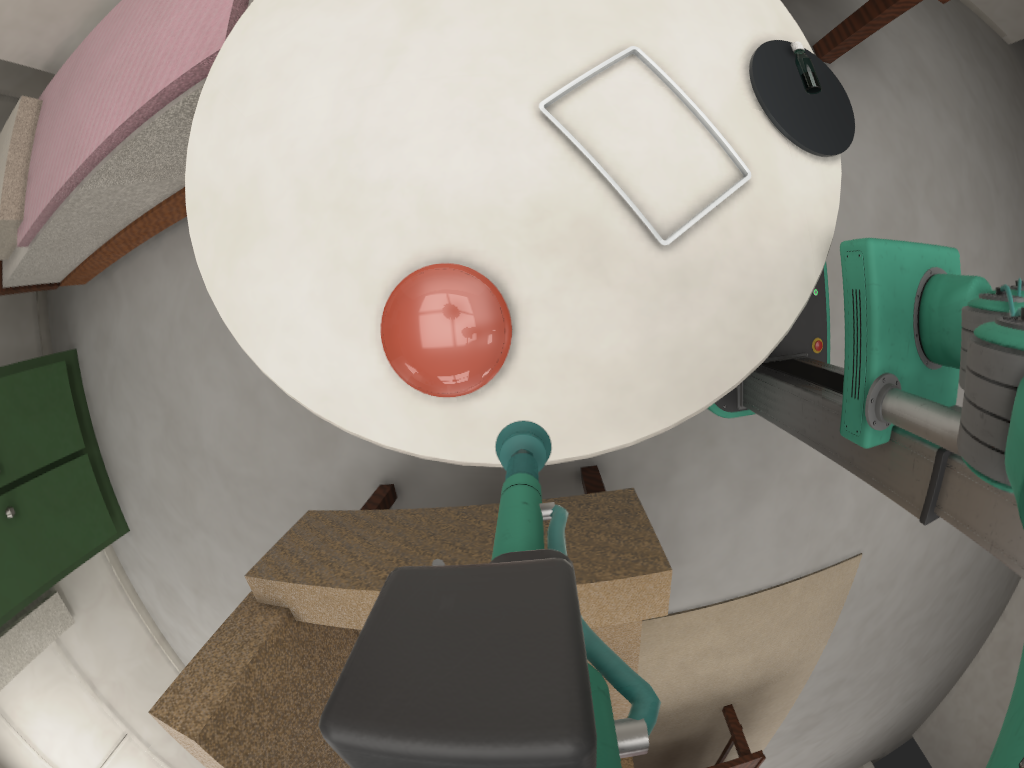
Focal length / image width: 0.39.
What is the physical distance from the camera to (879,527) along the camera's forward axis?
1.367 metres

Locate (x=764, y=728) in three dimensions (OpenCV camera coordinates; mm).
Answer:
(1959, 2672, 1768)

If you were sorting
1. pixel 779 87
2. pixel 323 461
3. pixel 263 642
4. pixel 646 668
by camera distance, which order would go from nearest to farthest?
pixel 779 87, pixel 263 642, pixel 323 461, pixel 646 668

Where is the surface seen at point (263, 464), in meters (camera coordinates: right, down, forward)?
(-1.078, 0.349, 1.458)

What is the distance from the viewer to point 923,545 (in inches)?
54.56

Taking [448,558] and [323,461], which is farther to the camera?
[323,461]

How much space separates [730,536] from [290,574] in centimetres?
158.4

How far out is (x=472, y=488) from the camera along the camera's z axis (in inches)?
55.48

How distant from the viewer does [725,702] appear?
166.0 centimetres

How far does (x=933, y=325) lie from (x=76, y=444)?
137.99 inches

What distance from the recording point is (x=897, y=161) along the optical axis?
98.5 cm

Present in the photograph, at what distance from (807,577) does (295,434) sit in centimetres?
247.3

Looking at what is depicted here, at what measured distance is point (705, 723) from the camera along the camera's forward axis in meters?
1.720

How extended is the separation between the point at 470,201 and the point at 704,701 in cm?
275.8

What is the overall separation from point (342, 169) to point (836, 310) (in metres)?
1.684

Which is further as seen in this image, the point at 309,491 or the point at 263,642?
the point at 309,491

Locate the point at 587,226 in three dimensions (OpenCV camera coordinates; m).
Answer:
(0.102, -0.213, 0.500)

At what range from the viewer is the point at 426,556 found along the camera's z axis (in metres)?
0.756

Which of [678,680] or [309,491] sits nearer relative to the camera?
[309,491]

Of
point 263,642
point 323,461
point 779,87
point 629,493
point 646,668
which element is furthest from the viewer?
point 646,668

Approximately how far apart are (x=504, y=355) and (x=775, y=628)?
2194mm

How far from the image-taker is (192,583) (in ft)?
5.640

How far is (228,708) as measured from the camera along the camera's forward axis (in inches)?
15.98
